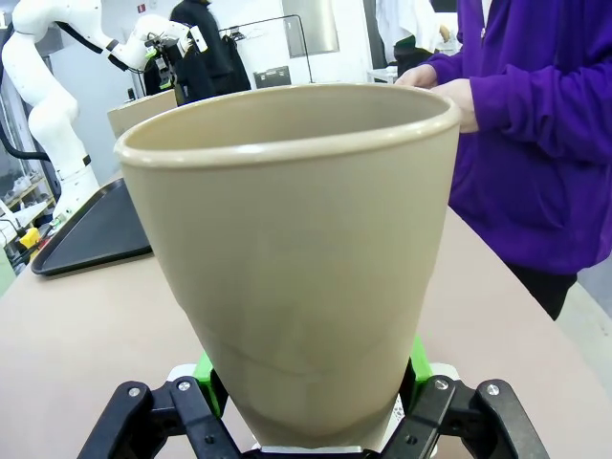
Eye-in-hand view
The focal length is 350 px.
Quick one: how much further out is the spot at 570,445 than the spot at 291,403 in m? Tell me briefly.
Approximately 0.028 m.
Quick one: how much further out is the spot at 505,280 than the spot at 372,98 in m? Tell me briefly.
Approximately 0.137 m.
Quick one: how much further out is the spot at 506,163 than the spot at 435,114 in m? Tell me briefly.
Approximately 0.372 m.
The spot at 228,445 is how far from the camera in m? Tell me briefly.
It's about 0.077 m away.
In the actual world, the spot at 435,114 is how far from the spot at 372,98 in m? Tell me briefly.
approx 0.027 m
